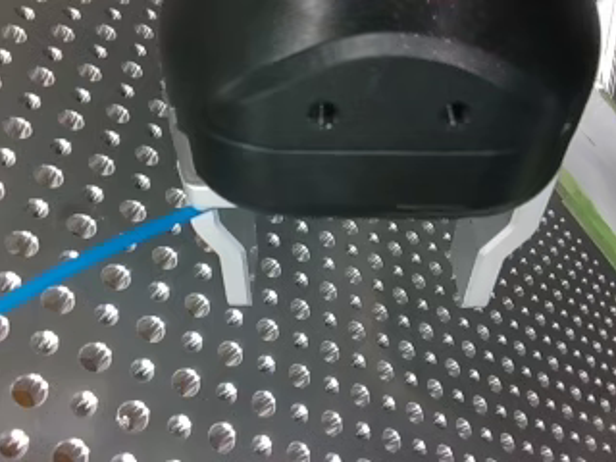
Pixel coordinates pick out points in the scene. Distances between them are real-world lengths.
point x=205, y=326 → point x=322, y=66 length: 13.8 centimeters.
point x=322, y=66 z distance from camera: 7.4 centimeters.
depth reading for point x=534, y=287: 34.8 centimeters.
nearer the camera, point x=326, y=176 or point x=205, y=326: Point x=326, y=176.
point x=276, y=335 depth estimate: 21.3 centimeters.
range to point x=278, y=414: 19.4 centimeters.
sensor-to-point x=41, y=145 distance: 19.8 centimeters.
